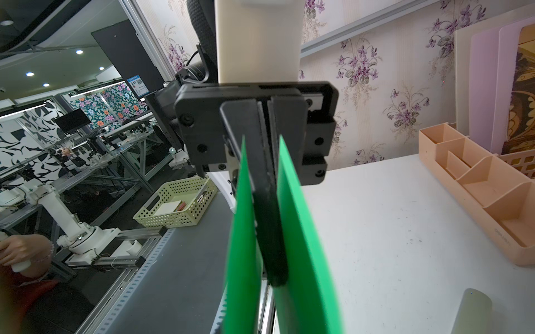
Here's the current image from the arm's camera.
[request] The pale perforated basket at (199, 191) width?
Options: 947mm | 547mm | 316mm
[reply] 316mm
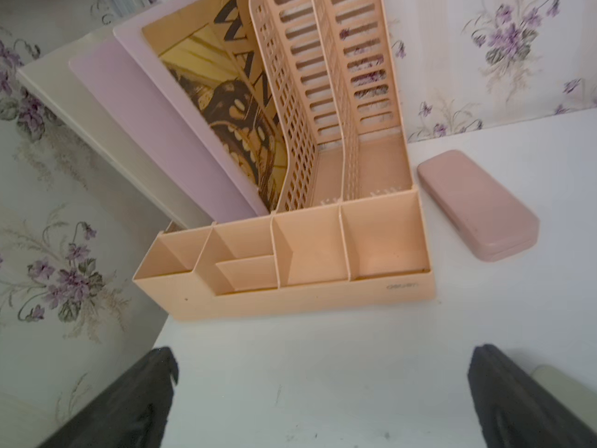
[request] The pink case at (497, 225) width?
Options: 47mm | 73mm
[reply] 73mm
